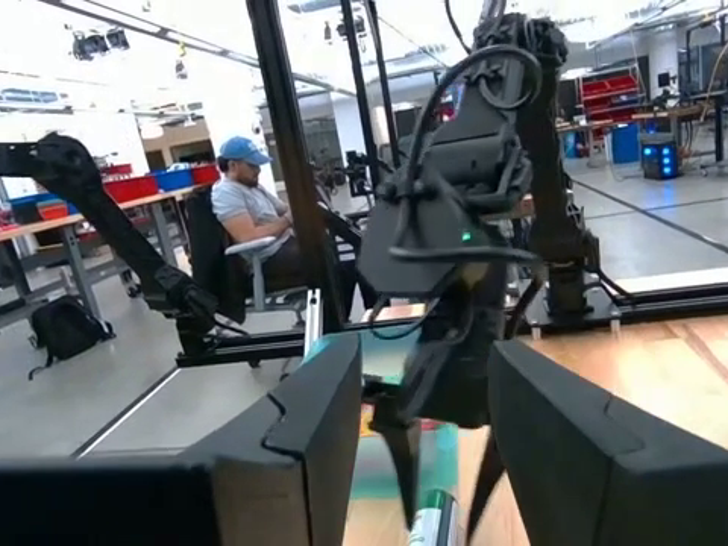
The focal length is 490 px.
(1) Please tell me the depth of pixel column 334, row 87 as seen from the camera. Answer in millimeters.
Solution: 4893 mm.
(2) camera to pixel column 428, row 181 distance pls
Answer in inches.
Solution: 11.0 in.
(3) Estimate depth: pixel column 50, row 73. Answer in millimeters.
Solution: 4558 mm.
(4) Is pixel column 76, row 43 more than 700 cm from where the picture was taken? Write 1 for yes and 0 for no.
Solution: 0
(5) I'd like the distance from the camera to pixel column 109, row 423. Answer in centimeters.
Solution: 259.8 cm.
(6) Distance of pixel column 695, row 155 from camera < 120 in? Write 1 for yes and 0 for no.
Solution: 0
